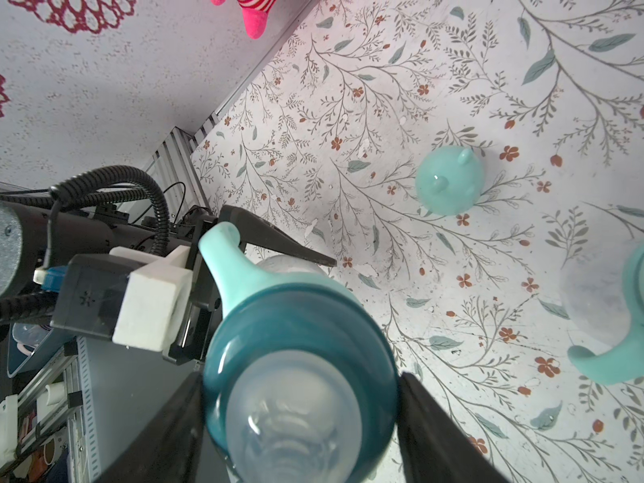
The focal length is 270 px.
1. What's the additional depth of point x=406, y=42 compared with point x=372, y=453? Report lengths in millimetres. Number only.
293
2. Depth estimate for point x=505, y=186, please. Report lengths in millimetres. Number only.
302
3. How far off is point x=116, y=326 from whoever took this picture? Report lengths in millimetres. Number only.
112
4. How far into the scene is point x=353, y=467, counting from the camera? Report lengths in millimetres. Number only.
82
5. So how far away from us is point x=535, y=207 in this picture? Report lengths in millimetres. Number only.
289
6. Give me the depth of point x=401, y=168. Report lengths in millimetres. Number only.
353
